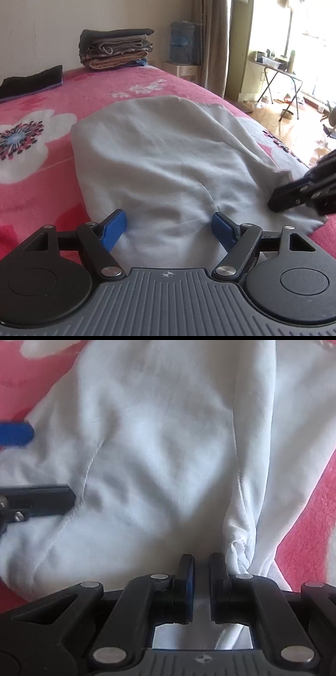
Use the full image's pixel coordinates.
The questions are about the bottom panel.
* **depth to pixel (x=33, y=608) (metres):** 0.075
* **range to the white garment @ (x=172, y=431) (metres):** 0.185
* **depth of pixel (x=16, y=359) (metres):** 0.334
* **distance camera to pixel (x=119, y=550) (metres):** 0.156
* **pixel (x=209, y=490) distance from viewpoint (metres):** 0.165
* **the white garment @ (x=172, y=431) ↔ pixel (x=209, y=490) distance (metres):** 0.045
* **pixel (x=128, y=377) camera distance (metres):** 0.218
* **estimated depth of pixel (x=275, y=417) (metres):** 0.185
